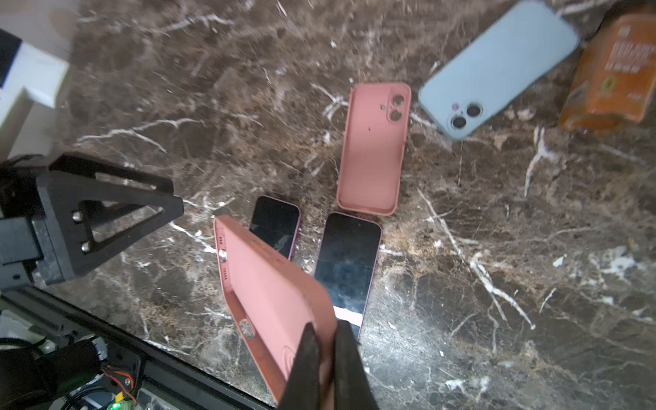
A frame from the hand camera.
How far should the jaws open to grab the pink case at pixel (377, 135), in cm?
7.5cm
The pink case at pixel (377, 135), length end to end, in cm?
15.4cm
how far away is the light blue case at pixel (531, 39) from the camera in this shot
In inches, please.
9.6in
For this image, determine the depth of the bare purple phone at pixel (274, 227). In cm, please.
30.9cm
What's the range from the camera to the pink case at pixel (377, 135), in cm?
28.6cm
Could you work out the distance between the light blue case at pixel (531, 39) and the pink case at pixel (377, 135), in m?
0.183m
